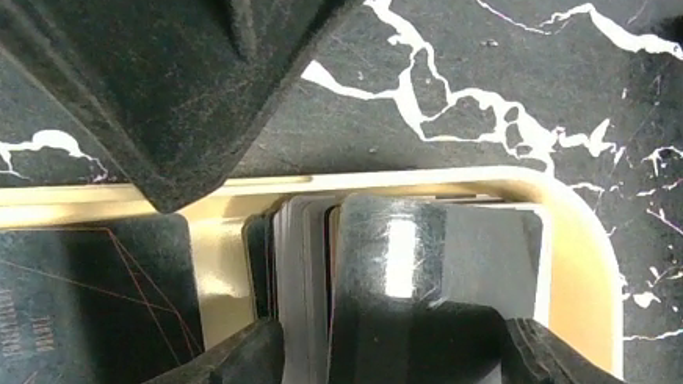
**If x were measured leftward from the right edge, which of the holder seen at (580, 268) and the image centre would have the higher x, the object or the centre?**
the centre

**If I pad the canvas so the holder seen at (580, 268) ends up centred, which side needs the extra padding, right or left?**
right

